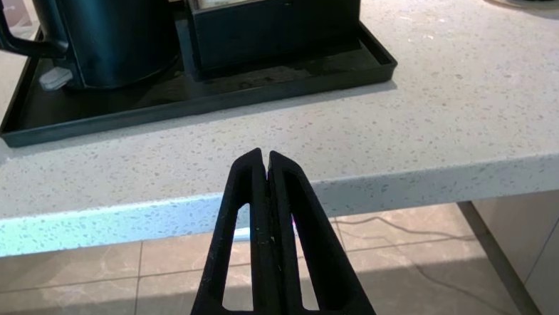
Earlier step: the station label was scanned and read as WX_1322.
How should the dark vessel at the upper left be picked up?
By its handle, keeping it upright.
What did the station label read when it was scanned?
The station label read WX_1322.
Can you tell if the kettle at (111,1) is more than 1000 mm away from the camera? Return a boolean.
False
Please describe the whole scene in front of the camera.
A pale speckled countertop holds a black tray with a dark kettle-like vessel and a black box-shaped holder on it. Black gripper fingers point toward the counter from the bottom of the view. Below the counter edge there is a tiled floor with a thin cable lying on it.
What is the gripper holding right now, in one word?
Nothing
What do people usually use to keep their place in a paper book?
A bookmark
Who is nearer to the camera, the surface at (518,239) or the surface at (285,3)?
The surface at (285,3).
